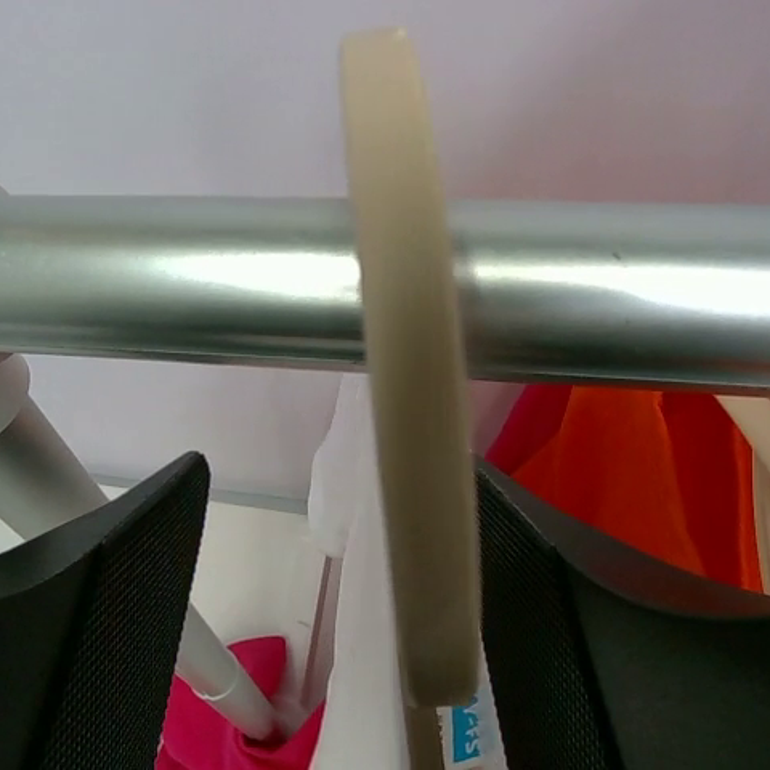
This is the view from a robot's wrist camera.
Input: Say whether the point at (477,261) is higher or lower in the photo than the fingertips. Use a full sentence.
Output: In the photo, the point at (477,261) appears higher than the fingertips.
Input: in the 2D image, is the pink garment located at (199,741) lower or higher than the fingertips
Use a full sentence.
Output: In the 2D image, the pink garment located at (199,741) appears lower than the fingertips.
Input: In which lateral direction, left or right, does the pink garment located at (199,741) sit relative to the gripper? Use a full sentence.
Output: In this image, the pink garment located at (199,741) sits on the gripper's left.
